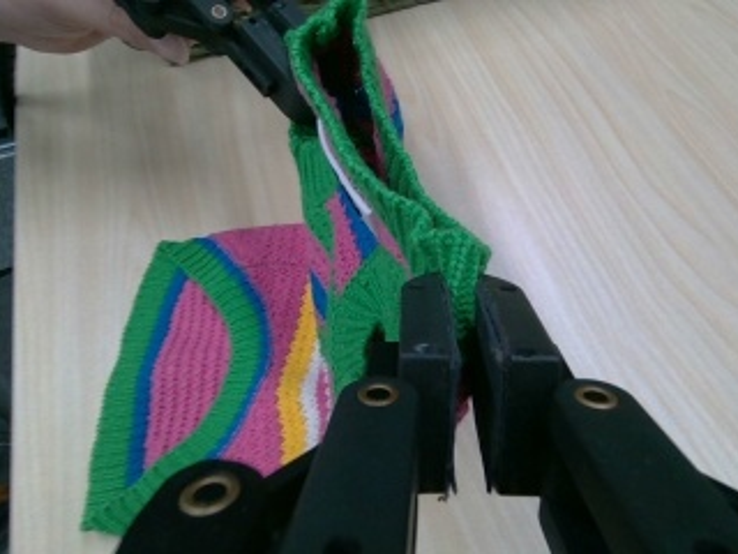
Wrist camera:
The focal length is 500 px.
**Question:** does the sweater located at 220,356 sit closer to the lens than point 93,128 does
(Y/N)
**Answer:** Y

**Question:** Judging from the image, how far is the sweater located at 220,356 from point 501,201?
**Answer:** 7.0 in

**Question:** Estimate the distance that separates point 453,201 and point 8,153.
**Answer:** 48.5 in

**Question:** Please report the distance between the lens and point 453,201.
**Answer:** 11.6 in

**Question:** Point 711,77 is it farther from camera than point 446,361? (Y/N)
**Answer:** Y

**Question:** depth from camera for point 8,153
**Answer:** 45.8 in

